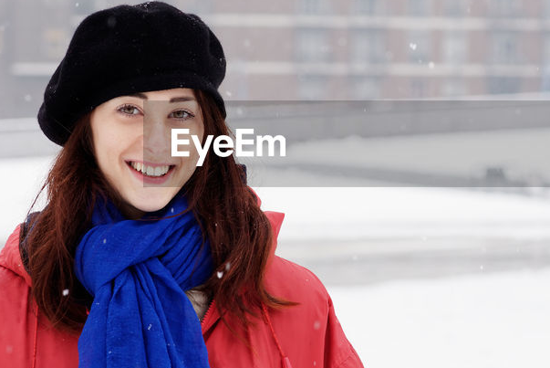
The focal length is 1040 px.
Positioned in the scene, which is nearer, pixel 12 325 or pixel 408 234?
pixel 12 325

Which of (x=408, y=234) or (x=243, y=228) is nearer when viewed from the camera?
(x=243, y=228)

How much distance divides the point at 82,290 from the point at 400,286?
686 centimetres

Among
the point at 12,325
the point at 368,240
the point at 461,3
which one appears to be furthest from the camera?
the point at 461,3

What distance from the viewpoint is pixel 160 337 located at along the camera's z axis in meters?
1.12

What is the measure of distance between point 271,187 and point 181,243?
62.1ft

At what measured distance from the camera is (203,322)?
1166 millimetres

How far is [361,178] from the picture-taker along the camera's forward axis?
19.6 m

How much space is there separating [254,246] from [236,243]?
21 mm

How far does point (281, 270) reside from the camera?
1.21m

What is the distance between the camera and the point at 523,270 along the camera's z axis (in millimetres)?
8877

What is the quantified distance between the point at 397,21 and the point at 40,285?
4381 centimetres

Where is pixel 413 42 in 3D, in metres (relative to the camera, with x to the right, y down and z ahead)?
(5.89, -6.01, 43.75)

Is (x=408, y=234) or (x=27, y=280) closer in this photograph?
(x=27, y=280)

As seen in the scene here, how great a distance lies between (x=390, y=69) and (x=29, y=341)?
43.2m

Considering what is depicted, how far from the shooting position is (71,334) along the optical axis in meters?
1.15

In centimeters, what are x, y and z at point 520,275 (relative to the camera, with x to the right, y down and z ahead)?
(204, 76, 860)

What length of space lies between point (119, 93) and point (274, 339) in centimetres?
32

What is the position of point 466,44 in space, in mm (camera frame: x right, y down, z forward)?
(8300, -6045, 44521)

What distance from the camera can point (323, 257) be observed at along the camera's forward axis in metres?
9.97

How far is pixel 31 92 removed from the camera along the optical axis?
38619 millimetres

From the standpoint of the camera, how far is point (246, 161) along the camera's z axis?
159 cm

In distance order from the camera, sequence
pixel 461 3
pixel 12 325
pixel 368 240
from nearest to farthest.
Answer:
pixel 12 325
pixel 368 240
pixel 461 3
